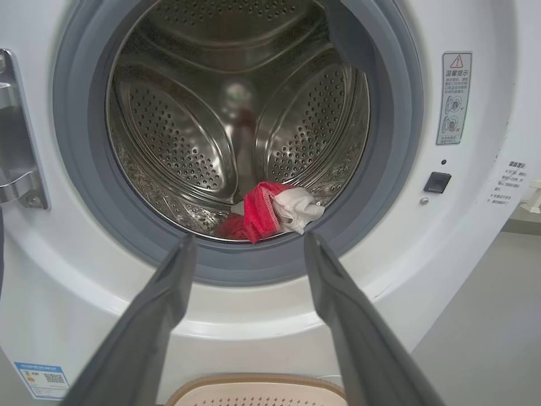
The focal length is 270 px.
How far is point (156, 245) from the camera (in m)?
0.32
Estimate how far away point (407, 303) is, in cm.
36.2
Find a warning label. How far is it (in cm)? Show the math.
Location: (456, 60)
Endpoints: (450, 144), (457, 52)
Size in the image = sqrt((457 - 450)^2 + (144 - 52)^2) = 92 px
True size ≈ 8.3 cm
Distance = focal length * true size / size in the image = 270 * 8.3 / 92 = 24.4 cm
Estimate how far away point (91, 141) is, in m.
0.25
